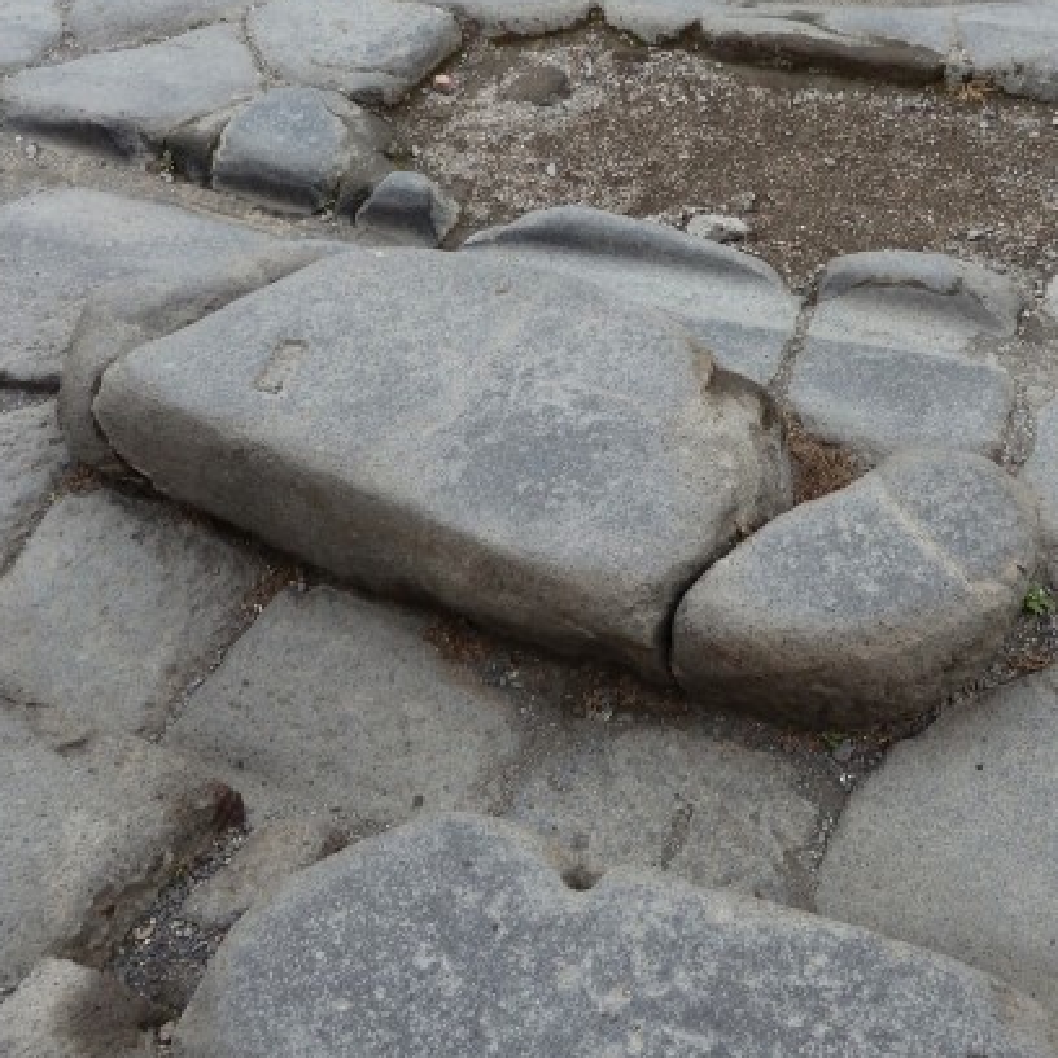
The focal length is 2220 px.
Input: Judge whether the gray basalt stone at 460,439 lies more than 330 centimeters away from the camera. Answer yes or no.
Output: No.
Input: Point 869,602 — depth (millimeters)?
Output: I'd say 2348 millimeters.
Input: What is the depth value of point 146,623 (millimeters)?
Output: It's 2661 millimeters away.
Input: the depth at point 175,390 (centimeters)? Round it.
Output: Roughly 264 centimeters from the viewpoint.
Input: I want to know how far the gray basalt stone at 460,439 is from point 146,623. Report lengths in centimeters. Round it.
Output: Somewhere around 46 centimeters.
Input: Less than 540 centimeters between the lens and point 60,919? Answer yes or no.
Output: Yes.
